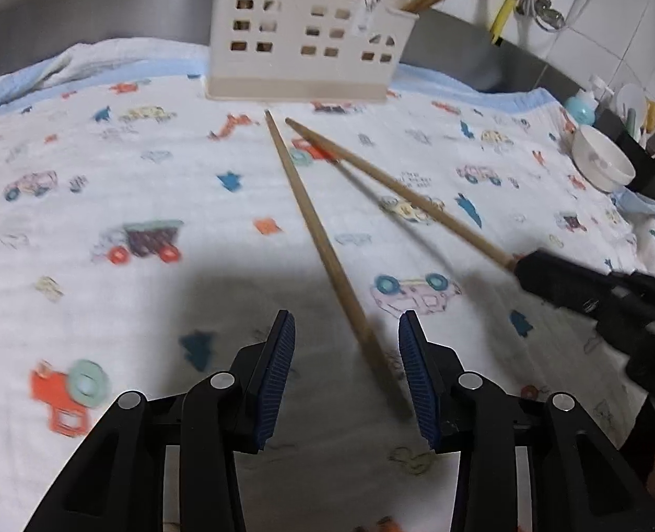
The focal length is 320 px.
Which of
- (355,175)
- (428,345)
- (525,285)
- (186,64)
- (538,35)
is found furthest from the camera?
(538,35)

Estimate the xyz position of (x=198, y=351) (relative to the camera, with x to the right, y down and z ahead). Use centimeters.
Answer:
(-5.6, 3.7, 12.8)

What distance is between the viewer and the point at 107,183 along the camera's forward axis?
16.5 centimetres

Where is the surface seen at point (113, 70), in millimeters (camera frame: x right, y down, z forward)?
(-239, -202, 243)

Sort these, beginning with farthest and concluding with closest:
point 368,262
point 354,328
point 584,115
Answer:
point 584,115, point 368,262, point 354,328

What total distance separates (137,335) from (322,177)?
0.495 ft

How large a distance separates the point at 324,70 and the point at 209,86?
0.107 m

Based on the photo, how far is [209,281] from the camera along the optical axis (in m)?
0.149

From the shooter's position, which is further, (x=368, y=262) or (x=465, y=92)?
(x=465, y=92)

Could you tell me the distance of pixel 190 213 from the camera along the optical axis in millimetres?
169

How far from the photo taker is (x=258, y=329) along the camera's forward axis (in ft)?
0.462

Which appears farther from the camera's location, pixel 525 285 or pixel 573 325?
pixel 573 325

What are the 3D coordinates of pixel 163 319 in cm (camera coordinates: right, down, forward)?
(-7.4, 2.5, 13.2)

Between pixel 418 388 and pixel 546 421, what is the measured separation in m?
0.040

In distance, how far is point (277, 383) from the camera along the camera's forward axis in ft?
0.303

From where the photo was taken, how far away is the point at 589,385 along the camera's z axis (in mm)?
153

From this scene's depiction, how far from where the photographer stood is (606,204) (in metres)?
0.341

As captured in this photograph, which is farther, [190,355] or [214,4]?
[214,4]

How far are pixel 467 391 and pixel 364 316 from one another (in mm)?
84

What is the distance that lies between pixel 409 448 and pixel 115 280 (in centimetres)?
15.7

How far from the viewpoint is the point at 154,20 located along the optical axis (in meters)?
0.242

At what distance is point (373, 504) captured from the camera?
0.340 ft

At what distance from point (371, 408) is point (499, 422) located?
0.076 metres
